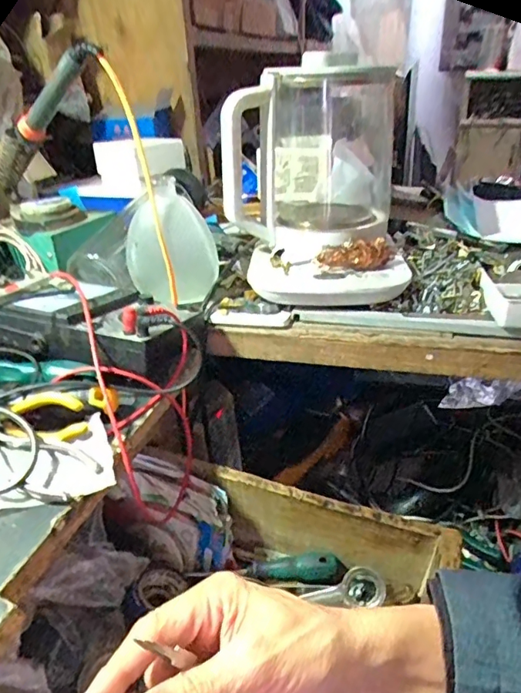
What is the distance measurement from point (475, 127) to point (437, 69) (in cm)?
34.1

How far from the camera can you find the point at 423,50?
6.585 feet

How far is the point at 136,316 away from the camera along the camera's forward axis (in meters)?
0.421

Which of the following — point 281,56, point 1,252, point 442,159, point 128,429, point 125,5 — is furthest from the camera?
point 442,159

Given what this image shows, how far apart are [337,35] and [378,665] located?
259.3 cm

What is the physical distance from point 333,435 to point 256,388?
153 millimetres

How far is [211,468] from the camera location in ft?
1.562

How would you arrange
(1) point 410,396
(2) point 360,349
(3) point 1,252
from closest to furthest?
(2) point 360,349 < (3) point 1,252 < (1) point 410,396

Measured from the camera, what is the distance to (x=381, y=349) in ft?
1.574

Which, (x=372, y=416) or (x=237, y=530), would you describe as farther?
(x=372, y=416)

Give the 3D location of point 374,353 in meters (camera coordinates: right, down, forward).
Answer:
(0.108, 0.007, 0.483)

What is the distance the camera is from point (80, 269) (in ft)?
1.798

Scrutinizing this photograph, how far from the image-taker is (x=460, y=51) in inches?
68.31

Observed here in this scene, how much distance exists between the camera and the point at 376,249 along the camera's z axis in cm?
51.7

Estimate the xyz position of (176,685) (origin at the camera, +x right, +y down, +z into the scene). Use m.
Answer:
(-0.041, 0.164, 0.246)

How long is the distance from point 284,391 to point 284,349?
363mm

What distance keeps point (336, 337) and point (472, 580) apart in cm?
23.9

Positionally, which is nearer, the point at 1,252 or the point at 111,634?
the point at 111,634

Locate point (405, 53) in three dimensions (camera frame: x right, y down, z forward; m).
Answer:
(0.624, -1.266, 2.220)

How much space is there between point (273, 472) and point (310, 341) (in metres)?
0.452

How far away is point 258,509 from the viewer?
18.52 inches

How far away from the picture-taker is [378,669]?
10.91 inches

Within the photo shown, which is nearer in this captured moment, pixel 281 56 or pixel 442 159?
pixel 281 56
